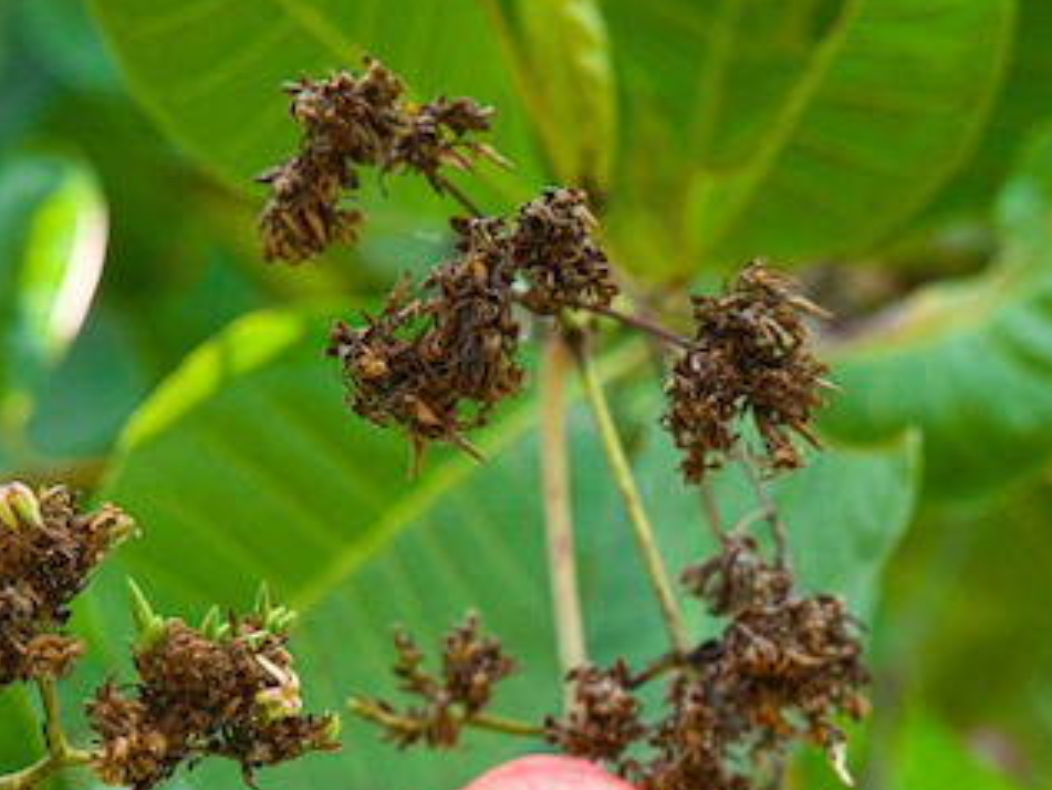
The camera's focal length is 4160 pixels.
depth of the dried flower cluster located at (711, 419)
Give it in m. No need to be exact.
About 0.56 metres
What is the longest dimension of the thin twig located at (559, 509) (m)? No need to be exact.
About 0.06 metres
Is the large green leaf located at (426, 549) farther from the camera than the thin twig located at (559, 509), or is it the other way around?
The large green leaf
